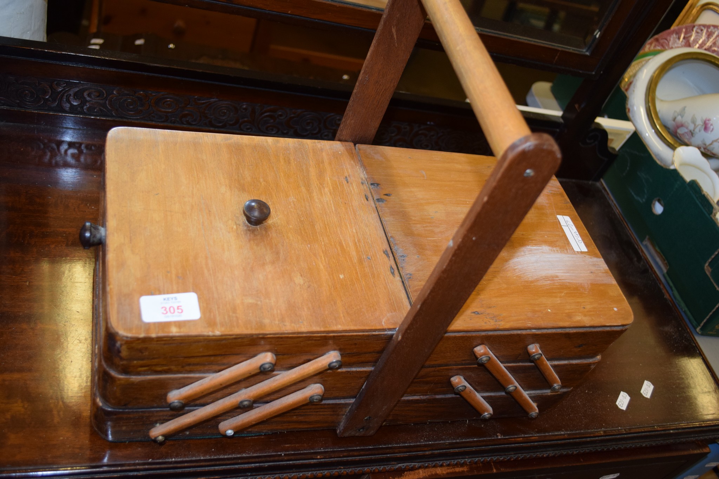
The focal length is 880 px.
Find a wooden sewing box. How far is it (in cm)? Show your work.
Location: (325, 283)
Opposite edges: (96, 270), (627, 304)
Size in pixels = √((627 - 96)² + (304 - 270)²) = 532 px
Real size ≈ 45.6 cm
Distance = focal length × real size / size in pixels = 880 × 45.6 / 532 = 75.4 cm
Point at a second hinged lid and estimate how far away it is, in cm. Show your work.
Location: (233, 253)
Opposite edges: (106, 216), (393, 264)
Size in pixels = √((393 - 106)² + (264 - 216)²) = 291 px
Real size ≈ 24.1 cm
Distance = focal length × real size / size in pixels = 880 × 24.1 / 291 = 72.9 cm
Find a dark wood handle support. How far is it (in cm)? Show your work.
Location: (456, 278)
Opposite edges: (352, 435), (546, 135)
Size in pixels = √((546 - 352)² + (435 - 135)²) = 357 px
Real size ≈ 26.4 cm
Distance = focal length × real size / size in pixels = 880 × 26.4 / 357 = 65.1 cm
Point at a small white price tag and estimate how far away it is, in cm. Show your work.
Location: (170, 307)
Opposite edges: (139, 309), (199, 306)
Size in pixels = √((199 - 139)² + (309 - 306)²) = 60 px
Real size ≈ 4.5 cm
Distance = focal length × real size / size in pixels = 880 × 4.5 / 60 = 66.0 cm
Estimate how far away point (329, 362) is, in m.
0.706
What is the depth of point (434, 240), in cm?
79.3
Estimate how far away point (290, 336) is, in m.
0.683
